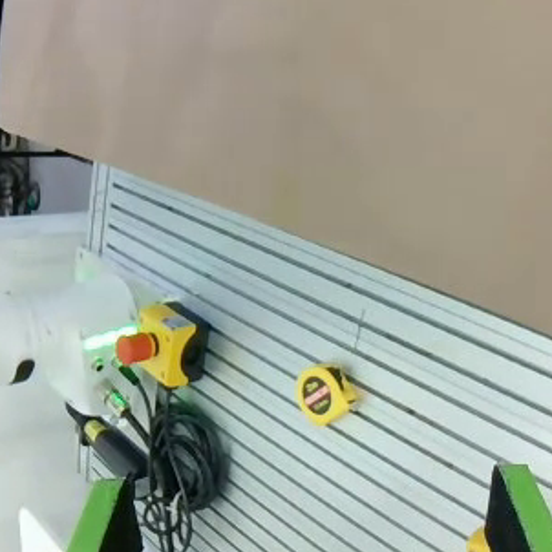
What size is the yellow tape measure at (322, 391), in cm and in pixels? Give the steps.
Real size ≈ 5.5 cm
Edges: (308, 370), (339, 416)
Size in pixels = √((339 − 308)² + (416 − 370)²) = 55 px
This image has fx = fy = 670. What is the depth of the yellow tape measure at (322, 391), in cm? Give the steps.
Depth = focal length × real size / size in pixels = 670 × 5.5 / 55 = 67.0 cm
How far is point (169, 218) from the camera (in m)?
0.833
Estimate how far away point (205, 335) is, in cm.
79.8
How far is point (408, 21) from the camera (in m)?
0.398
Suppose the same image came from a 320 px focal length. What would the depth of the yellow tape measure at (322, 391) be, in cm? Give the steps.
Depth = focal length × real size / size in pixels = 320 × 5.5 / 55 = 32.0 cm
